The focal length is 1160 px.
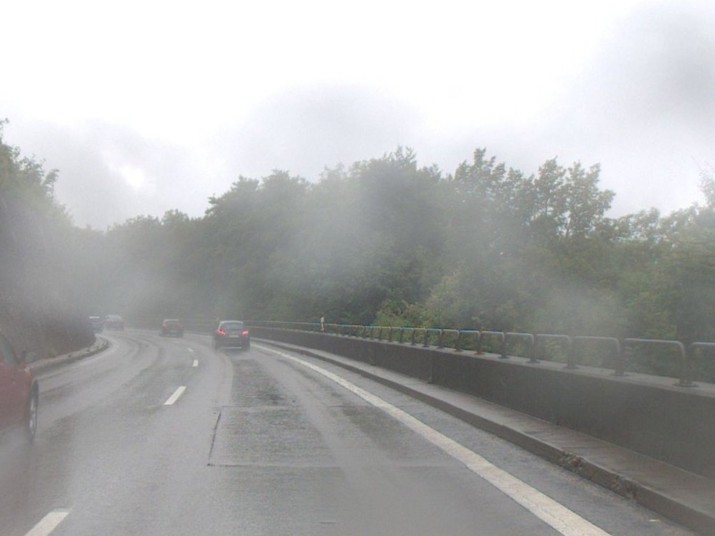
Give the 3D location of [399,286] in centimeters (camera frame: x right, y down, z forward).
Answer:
(254, 108, 7026)

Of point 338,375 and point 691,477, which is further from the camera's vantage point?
point 338,375

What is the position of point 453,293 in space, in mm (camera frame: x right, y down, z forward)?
(4438, 1150, 54206)

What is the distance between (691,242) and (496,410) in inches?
320

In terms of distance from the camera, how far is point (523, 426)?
14.8 m

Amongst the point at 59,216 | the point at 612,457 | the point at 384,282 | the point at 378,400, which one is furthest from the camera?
the point at 384,282

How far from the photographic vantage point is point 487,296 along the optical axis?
45.1m

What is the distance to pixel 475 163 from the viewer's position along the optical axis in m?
45.5

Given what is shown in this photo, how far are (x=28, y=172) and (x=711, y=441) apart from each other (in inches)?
2158

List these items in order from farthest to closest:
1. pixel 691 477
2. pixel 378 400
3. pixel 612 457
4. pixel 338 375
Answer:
pixel 338 375 → pixel 378 400 → pixel 612 457 → pixel 691 477

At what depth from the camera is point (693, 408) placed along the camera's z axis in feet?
30.8

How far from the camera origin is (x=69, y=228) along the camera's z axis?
6517cm

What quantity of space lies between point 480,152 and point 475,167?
586 mm

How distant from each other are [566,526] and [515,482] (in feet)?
7.29

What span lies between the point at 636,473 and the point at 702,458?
1.83 feet

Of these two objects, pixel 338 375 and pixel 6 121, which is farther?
pixel 6 121

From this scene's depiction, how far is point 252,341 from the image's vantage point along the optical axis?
57.6m

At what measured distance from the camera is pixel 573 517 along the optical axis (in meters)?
9.21

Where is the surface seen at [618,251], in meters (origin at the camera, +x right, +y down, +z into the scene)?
(2.11, -0.12, 9.63)

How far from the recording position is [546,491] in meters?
10.5

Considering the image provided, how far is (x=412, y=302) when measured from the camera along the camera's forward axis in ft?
236

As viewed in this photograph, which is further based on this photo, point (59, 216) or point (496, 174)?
point (59, 216)

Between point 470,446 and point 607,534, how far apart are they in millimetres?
5535
